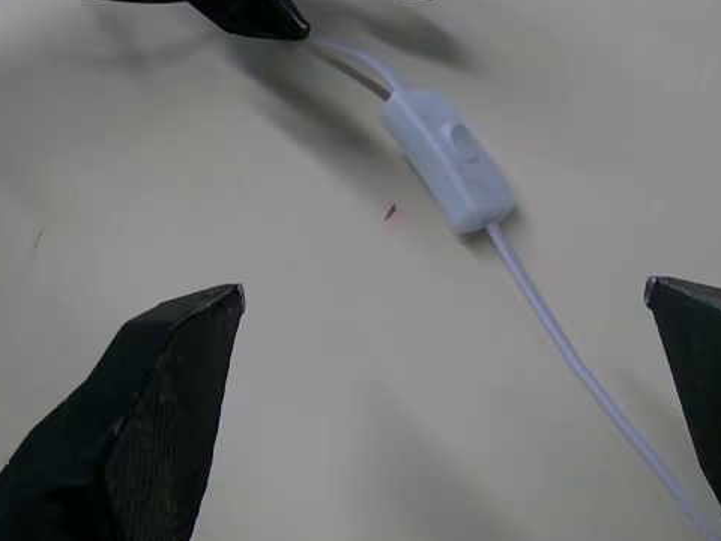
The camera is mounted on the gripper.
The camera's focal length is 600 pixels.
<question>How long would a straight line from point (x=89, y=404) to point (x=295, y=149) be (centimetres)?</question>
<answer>about 19.9 cm</answer>
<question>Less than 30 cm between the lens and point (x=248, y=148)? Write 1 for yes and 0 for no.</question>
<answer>1</answer>
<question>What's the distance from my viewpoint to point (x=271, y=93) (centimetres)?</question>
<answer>about 27.1 cm</answer>
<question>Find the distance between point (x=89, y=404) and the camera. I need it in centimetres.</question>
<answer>about 6.4 cm</answer>
